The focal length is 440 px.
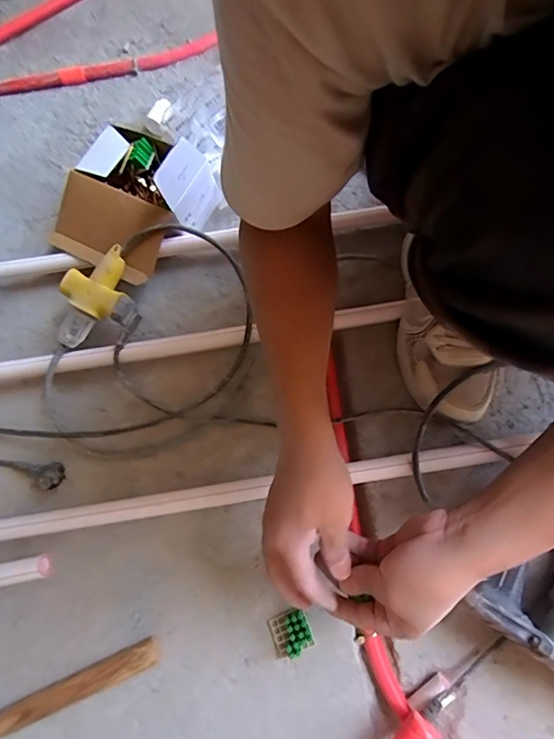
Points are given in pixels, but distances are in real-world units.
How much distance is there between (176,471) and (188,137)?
1.653ft

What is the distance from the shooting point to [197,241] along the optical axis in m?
0.65

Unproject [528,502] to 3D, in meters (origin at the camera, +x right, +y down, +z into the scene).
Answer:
(0.187, 0.099, 0.329)

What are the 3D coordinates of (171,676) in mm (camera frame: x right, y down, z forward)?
(-118, 342, 494)

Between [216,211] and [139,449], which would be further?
[216,211]

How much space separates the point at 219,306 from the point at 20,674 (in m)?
0.51

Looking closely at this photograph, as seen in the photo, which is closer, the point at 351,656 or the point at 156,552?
the point at 351,656

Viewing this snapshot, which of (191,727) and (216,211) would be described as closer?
(191,727)

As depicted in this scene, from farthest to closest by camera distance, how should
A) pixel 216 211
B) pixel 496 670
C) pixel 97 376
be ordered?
pixel 216 211
pixel 97 376
pixel 496 670

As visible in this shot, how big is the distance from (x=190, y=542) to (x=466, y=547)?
33.5cm

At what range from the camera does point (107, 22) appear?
2.848ft

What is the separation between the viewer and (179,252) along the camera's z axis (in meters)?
0.66

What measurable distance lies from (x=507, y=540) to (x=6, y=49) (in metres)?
1.12

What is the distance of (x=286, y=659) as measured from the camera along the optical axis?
1.614ft

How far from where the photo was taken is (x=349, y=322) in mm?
597

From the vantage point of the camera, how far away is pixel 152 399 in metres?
0.59

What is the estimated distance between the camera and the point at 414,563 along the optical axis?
35.3 cm

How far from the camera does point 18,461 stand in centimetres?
59.2

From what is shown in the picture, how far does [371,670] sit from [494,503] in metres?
0.28

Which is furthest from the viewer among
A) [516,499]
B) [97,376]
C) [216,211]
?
[216,211]

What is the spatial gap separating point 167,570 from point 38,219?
0.58 m

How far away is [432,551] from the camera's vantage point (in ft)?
1.15

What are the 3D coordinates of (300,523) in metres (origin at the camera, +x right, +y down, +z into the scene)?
(0.019, 0.125, 0.361)
